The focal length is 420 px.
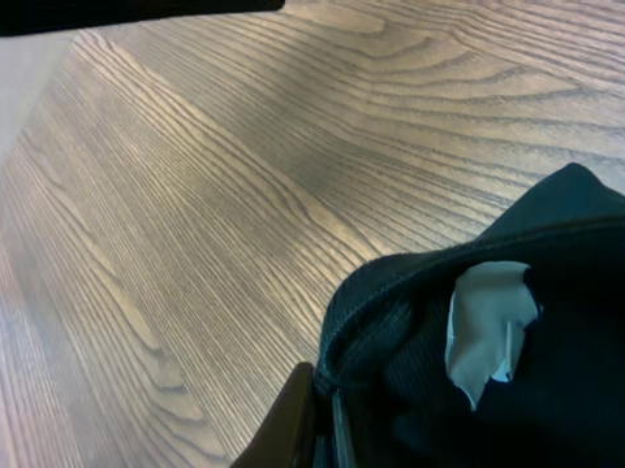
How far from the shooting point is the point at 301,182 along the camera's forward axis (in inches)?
11.24

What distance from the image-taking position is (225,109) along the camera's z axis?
1.151ft

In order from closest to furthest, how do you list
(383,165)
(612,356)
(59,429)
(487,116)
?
(612,356), (487,116), (383,165), (59,429)

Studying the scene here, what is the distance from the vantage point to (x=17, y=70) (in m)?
0.573

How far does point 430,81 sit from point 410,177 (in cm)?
6.1

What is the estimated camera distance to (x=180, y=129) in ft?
1.247

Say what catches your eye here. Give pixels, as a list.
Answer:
- white label (490, 332)

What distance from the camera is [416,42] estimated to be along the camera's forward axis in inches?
10.30

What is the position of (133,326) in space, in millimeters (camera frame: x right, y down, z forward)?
(-146, 76, 349)

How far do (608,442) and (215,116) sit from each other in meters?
0.331

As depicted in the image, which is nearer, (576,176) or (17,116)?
(576,176)

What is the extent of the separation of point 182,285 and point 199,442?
0.367 feet

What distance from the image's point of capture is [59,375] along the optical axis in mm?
394

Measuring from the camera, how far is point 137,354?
0.338 m

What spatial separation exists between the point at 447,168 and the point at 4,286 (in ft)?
1.724

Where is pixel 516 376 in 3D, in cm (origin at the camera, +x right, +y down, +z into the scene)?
(8.7, 6.1, 17.6)

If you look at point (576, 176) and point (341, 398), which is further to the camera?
point (576, 176)

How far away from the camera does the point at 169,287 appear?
0.335 metres
